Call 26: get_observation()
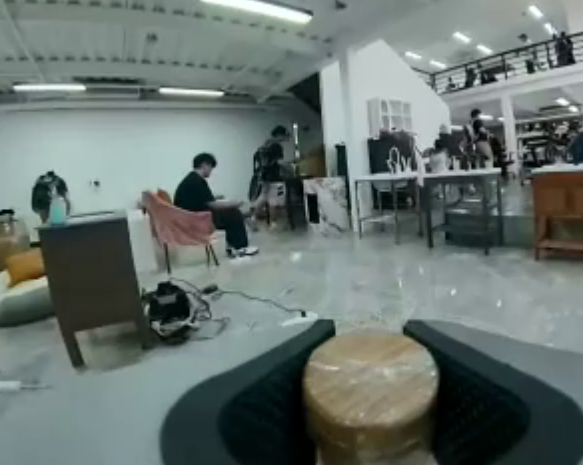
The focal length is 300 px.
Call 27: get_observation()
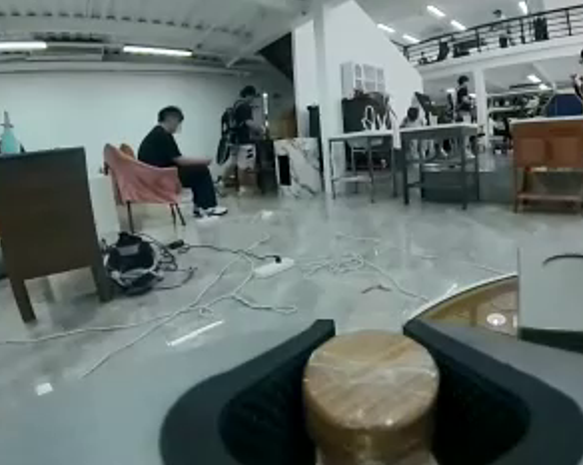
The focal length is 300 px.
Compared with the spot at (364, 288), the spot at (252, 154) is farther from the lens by 11ft.
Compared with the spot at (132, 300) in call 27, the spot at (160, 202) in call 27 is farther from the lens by 5ft.
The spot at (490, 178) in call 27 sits 8ft from the camera.
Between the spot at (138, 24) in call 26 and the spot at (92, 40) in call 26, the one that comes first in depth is the spot at (138, 24) in call 26.
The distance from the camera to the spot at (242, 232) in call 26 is 12ft.
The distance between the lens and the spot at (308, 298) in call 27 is 5ft.
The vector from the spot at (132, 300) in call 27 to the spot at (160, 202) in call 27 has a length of 6ft.
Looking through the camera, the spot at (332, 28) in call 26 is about 12ft away.
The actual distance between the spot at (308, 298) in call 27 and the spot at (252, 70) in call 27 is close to 19ft.
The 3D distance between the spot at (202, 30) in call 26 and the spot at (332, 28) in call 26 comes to 6ft.
